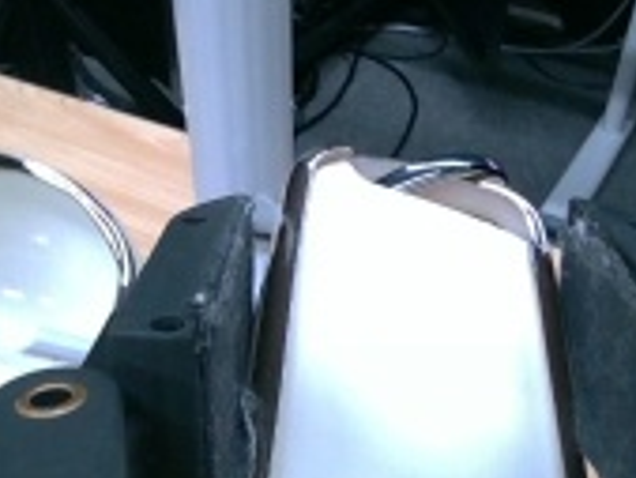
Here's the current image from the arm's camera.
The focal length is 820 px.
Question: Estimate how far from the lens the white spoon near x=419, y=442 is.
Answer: 0.09 meters

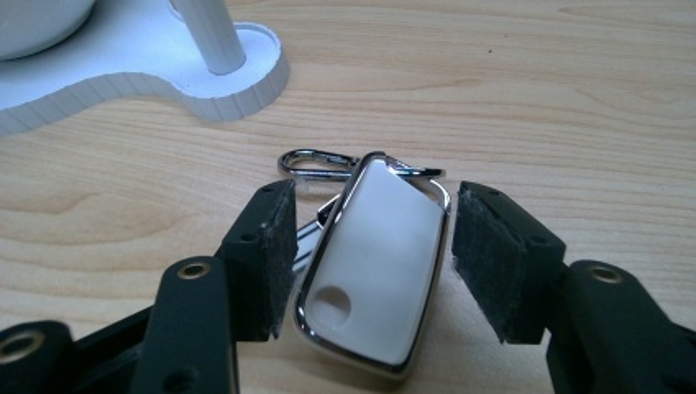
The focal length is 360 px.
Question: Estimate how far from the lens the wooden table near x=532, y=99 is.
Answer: 0.17 meters

